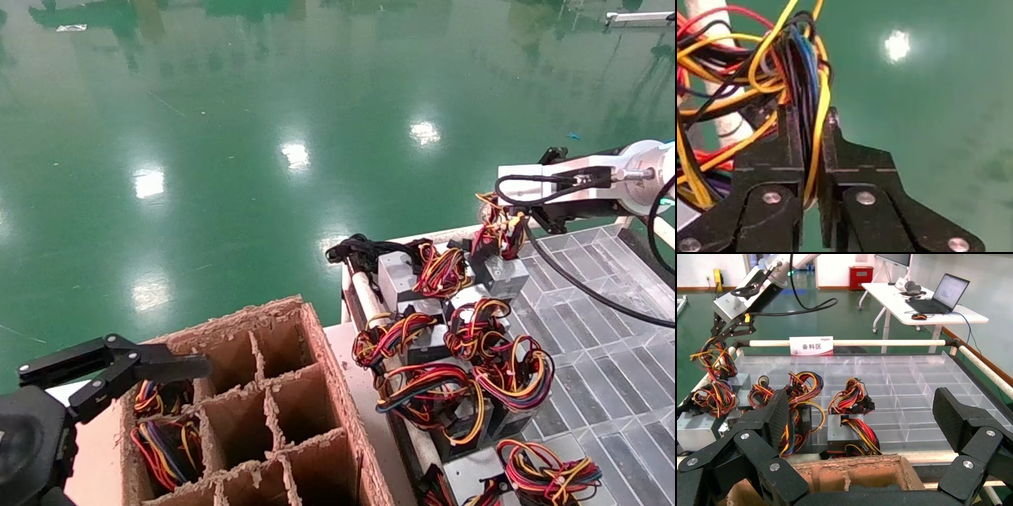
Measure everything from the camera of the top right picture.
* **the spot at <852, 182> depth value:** 5 inches
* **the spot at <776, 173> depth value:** 5 inches
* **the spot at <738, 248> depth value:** 4 inches
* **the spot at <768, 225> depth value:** 4 inches
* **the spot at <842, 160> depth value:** 5 inches
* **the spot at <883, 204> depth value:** 5 inches
